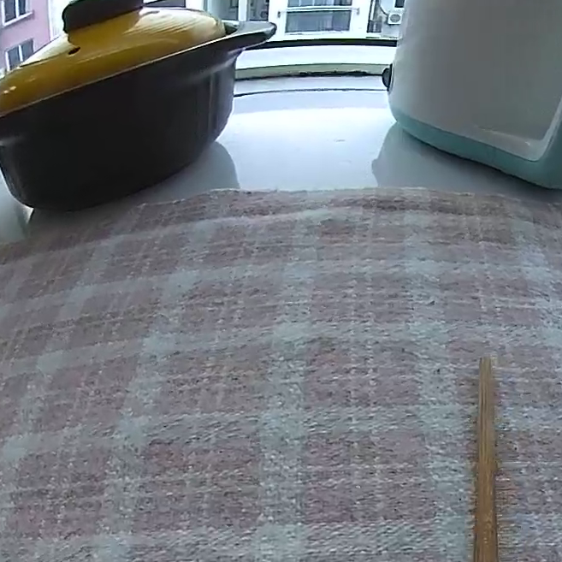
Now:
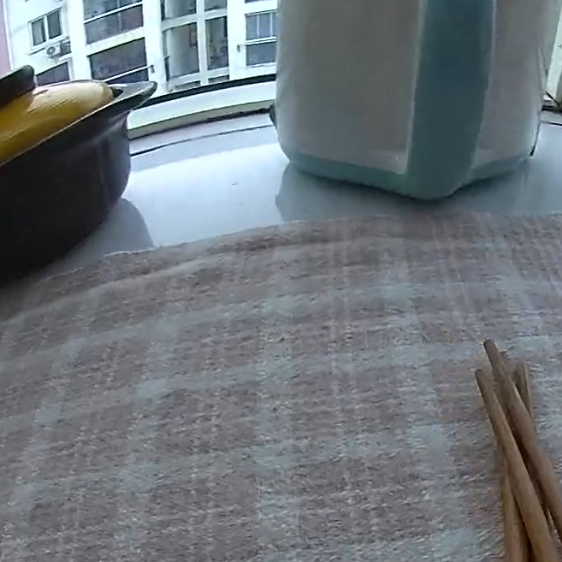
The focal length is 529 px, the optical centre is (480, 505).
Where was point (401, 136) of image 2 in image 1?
[538, 123]
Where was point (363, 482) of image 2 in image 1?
[533, 454]
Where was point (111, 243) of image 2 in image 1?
[207, 181]
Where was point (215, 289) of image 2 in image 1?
[347, 242]
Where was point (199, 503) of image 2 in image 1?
[363, 457]
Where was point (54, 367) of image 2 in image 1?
[162, 296]
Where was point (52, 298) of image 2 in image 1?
[150, 226]
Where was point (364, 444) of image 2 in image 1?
[530, 417]
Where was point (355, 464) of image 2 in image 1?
[524, 436]
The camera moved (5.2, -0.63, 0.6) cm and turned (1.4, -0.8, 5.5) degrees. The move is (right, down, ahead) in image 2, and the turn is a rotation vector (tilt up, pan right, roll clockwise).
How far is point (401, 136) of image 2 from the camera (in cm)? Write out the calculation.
In image 1: (538, 123)
Lens distortion: too large to triangulate
Estimated depth ≈ 21.0 cm
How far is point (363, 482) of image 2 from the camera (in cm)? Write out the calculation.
In image 1: (533, 454)
Lens distortion: small
Corrected for the turn = (533, 454) rotated by (-1.4, 0.8, -5.5) degrees = (536, 462)
Shift in x = 536 - 363 = 173 px
Pixels from centre = 536 - 480 = 56 px
Depth = (focal length * move right - pixels from centre * move ahead) / shift = (529 * 5.2 - 56 * 0.6) / 173 = (2750.8 - 33.6) / 173 = 2717.2 / 173 = 15.7 cm
